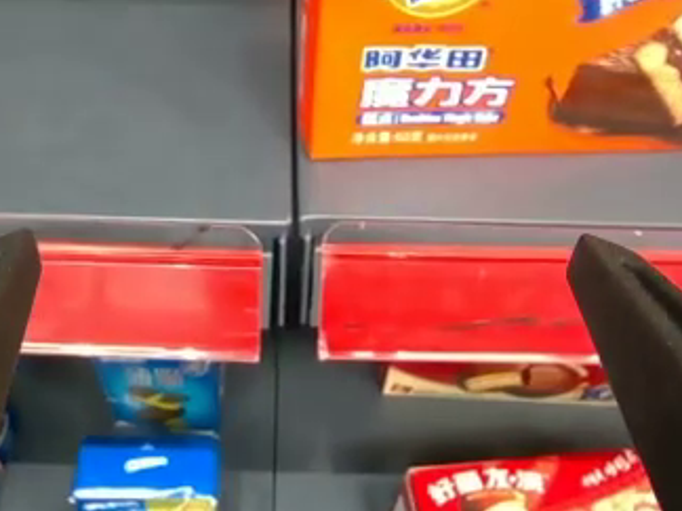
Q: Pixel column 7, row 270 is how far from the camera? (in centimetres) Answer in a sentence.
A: It's 10.2 cm away.
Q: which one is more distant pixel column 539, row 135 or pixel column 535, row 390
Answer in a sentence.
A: That would be pixel column 535, row 390.
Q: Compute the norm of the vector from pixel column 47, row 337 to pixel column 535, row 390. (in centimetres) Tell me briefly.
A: Roughly 55.8 cm.
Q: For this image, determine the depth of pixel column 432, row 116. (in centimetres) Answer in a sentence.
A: The camera is 24.5 cm from pixel column 432, row 116.
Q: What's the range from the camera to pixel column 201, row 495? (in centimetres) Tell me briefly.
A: Somewhere near 47.1 cm.
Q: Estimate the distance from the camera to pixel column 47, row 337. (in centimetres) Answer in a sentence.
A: I'd estimate 23.3 cm.
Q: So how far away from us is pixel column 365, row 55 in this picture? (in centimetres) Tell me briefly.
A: Around 22.3 cm.
